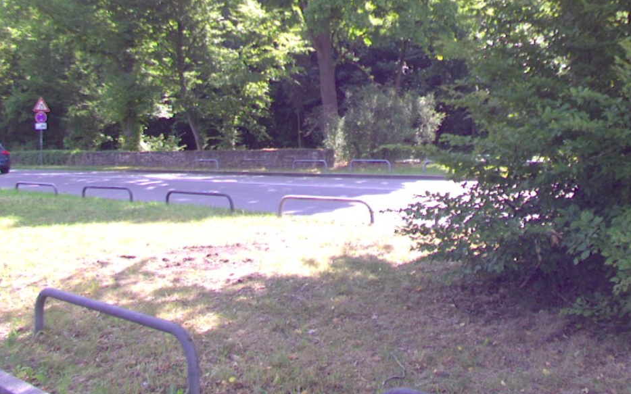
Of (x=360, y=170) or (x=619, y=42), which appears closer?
(x=619, y=42)

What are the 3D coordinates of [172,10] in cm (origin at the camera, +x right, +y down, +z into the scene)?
(-670, -854, 3150)

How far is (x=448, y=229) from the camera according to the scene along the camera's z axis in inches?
362

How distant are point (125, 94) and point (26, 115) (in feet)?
31.7

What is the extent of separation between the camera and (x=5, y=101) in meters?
46.3

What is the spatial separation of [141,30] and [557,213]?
30.1 m

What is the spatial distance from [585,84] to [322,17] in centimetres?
1965

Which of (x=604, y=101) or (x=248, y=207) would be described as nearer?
(x=604, y=101)

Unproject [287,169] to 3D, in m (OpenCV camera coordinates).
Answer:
(-1.04, -1.08, 26.32)

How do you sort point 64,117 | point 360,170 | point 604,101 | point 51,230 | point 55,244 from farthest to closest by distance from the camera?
point 64,117 > point 360,170 > point 51,230 > point 55,244 > point 604,101

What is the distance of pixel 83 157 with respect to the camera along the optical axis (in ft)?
119

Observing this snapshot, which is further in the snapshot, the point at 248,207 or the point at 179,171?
the point at 179,171

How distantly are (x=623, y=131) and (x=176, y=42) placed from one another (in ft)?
94.2

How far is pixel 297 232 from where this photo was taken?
858 centimetres

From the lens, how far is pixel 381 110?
1001 inches

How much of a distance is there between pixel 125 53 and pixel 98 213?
28.4 m

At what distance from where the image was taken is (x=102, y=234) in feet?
29.9

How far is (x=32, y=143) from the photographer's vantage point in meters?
45.6

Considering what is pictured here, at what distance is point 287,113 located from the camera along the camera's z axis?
156 feet

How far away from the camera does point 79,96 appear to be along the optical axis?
3953cm

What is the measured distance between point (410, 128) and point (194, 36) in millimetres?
13666

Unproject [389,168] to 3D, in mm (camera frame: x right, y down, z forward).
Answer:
(2793, -1047, 25092)

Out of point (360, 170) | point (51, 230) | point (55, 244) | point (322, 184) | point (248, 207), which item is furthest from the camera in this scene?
point (360, 170)
